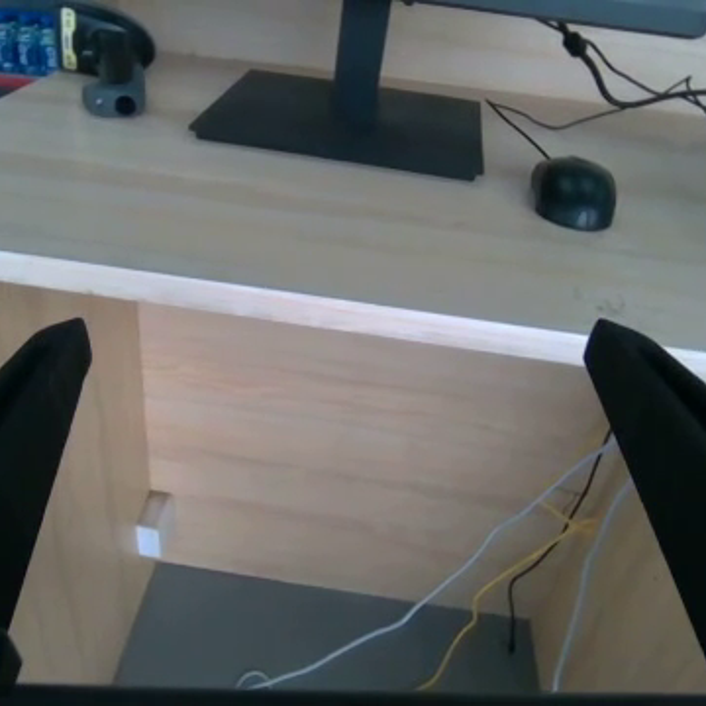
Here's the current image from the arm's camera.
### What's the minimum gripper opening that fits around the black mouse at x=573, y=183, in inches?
2.0in

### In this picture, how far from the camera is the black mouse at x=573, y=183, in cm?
42.3cm

